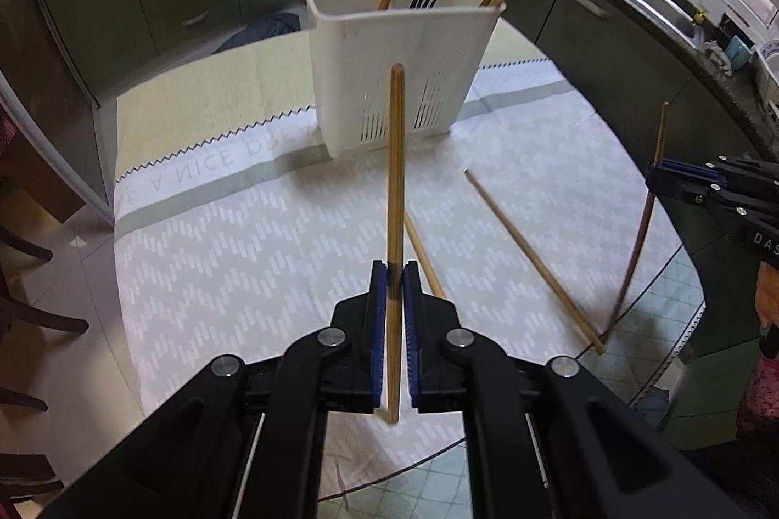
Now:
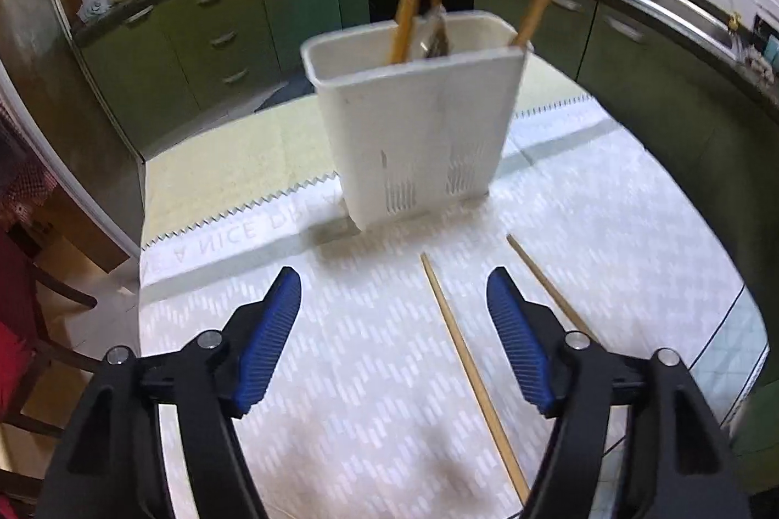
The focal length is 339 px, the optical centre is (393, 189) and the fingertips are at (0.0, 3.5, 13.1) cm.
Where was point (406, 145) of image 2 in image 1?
[385, 82]
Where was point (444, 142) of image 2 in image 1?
[418, 82]
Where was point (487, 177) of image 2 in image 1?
[450, 118]
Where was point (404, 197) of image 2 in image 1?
[377, 129]
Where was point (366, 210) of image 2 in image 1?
[342, 138]
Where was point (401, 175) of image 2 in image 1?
[377, 108]
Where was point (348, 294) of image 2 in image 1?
[323, 215]
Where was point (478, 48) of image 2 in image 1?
[454, 3]
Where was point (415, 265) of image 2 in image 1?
[383, 190]
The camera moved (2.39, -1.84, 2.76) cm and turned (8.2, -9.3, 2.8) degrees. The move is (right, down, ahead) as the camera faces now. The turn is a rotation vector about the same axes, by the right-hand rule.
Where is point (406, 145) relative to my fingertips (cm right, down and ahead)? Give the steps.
In image 1: (385, 82)
Lens distortion: small
With the camera's turn undone = (385, 82) rotated by (-8.2, 9.3, -2.8) degrees = (436, 132)
Disparity in x = 436 - 406 = 30 px
Pixels from centre = 436 - 393 = 43 px
Depth = (focal length * move right - pixels from centre * move ahead) / disparity = (339 * 2.39 - 43 * 2.76) / 30 = (810.21 - 118.68) / 30 = 691.53 / 30 = 23.1 cm
Right of the camera = (x - centre x) * depth / focal length = (406 - 393) * 23.1 / 339 = 0.9 cm
Down from the camera = (y - centre y) * depth / focal length = (145 - 189) * 23.1 / 339 = -3.0 cm
Offset = (right, down, depth) - fingertips = (0.9, -3.0, 23.1) - (0.0, 3.5, 13.1) = (0.9, -6.5, 10.0) cm
Between the fingers? no
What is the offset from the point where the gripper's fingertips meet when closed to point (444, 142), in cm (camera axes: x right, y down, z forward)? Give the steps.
In image 1: (418, 82)
Lens distortion: small
With the camera's turn undone = (418, 82) rotated by (-8.2, 9.3, -2.8) degrees = (469, 129)
Disparity in x = 469 - 444 = 25 px
Pixels from centre = 469 - 393 = 76 px
Depth = (focal length * move right - pixels from centre * move ahead) / disparity = (339 * 2.39 - 76 * 2.76) / 25 = (810.21 - 209.76) / 25 = 600.45 / 25 = 24.0 cm
Right of the camera = (x - centre x) * depth / focal length = (444 - 393) * 24.0 / 339 = 3.6 cm
Down from the camera = (y - centre y) * depth / focal length = (142 - 189) * 24.0 / 339 = -3.3 cm
Offset = (right, down, depth) - fingertips = (3.6, -3.3, 24.0) - (0.0, 3.5, 13.1) = (3.6, -6.8, 10.9) cm
Between the fingers? no
